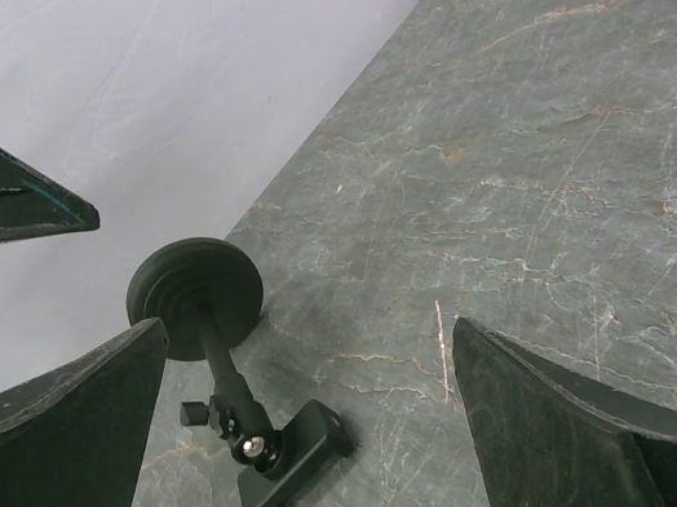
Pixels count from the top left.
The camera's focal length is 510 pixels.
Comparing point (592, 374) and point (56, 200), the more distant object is point (56, 200).
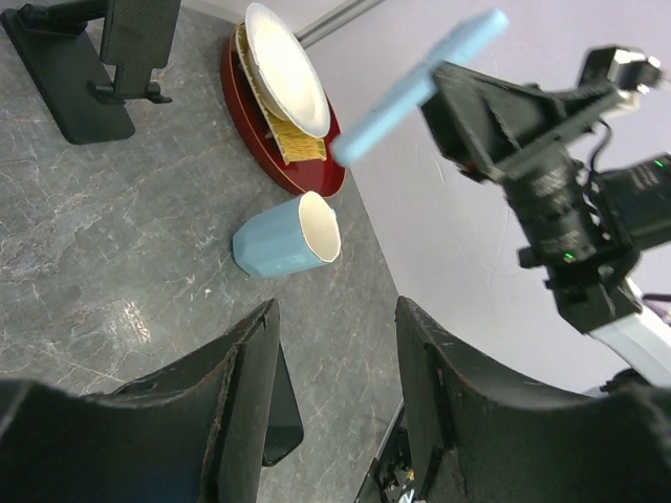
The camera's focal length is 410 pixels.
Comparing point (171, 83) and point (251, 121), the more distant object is point (251, 121).
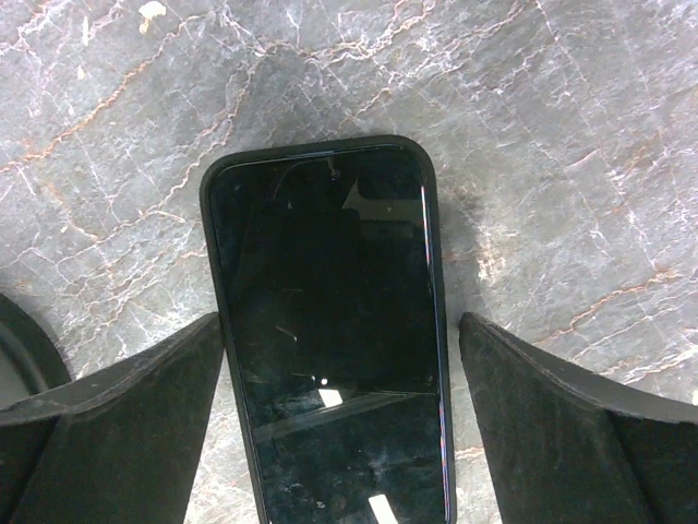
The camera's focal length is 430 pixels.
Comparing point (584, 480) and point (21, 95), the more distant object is point (21, 95).
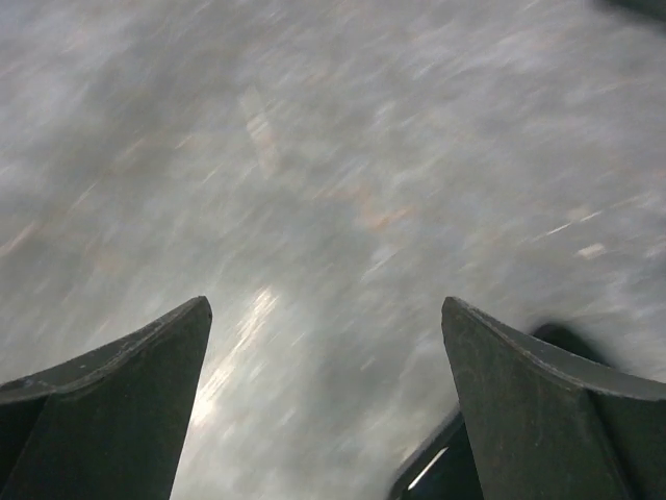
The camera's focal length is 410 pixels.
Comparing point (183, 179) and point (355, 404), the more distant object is point (183, 179).
